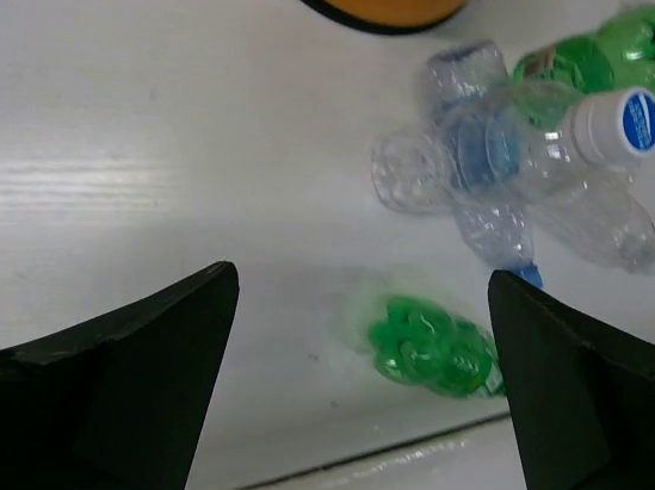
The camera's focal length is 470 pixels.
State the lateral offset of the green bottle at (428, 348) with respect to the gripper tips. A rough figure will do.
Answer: For the green bottle at (428, 348): 4 cm to the right.
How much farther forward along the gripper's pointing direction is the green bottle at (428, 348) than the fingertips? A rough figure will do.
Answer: Approximately 5 cm.
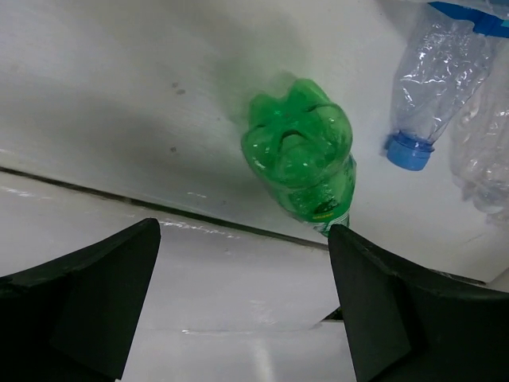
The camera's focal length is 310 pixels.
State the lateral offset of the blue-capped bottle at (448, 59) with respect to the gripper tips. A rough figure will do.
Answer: For the blue-capped bottle at (448, 59): 15 cm to the right.
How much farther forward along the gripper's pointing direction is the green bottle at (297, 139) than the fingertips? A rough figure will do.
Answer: Approximately 4 cm.
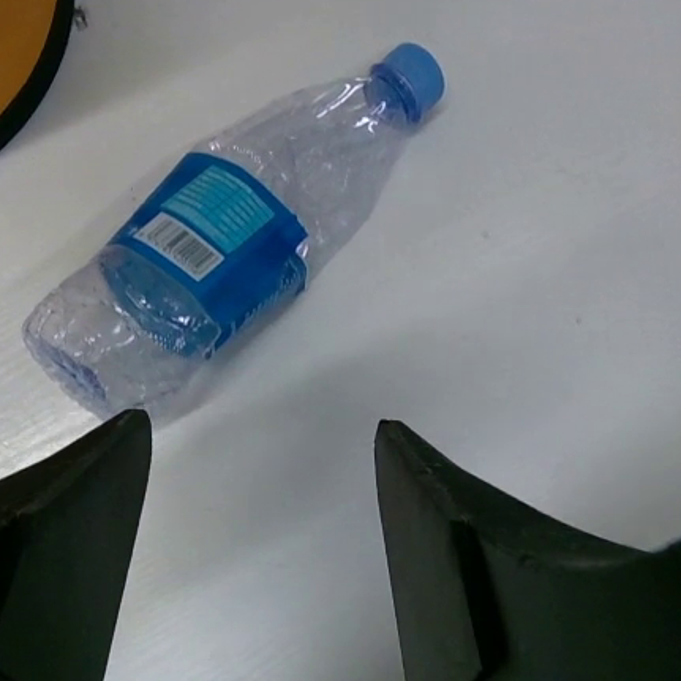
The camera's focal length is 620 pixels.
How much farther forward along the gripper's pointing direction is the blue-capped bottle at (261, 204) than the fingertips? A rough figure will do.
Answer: Approximately 12 cm.
